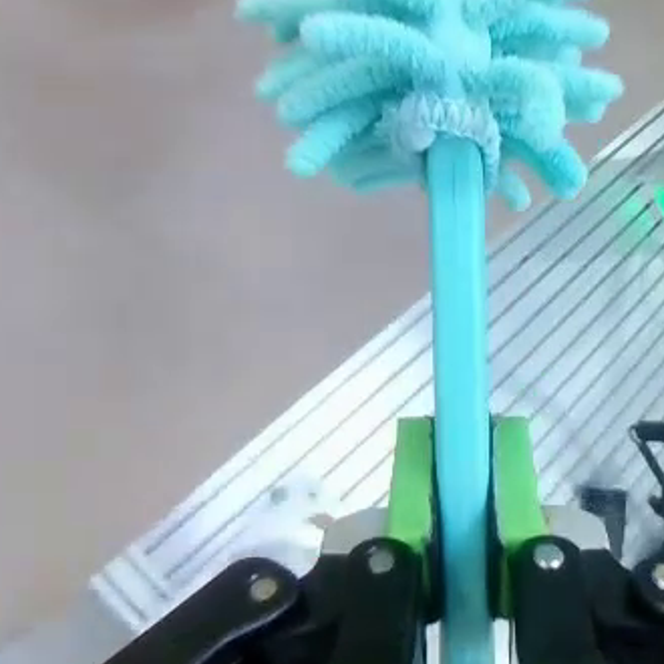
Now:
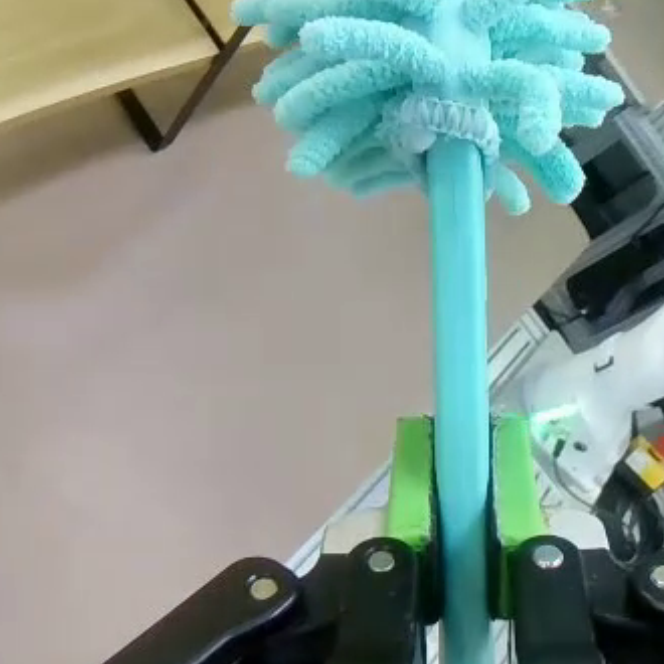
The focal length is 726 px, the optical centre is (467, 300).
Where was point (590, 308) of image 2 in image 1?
out of view
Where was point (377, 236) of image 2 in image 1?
out of view
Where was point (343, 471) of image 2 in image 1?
hidden
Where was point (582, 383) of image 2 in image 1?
out of view
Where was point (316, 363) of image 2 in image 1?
hidden
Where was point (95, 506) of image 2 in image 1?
[191, 248]
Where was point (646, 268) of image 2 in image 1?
out of view
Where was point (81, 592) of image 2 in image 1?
[167, 340]
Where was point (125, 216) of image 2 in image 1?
out of view
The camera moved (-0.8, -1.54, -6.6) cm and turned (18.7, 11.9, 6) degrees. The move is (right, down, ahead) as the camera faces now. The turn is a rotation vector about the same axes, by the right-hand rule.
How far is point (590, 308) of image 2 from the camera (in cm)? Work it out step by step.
Match in image 1: out of view, so can't triangulate
Depth by eye ≈ 244.0 cm
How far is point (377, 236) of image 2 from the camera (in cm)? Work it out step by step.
Match in image 1: out of view, so can't triangulate
Depth by eye ≈ 86.7 cm
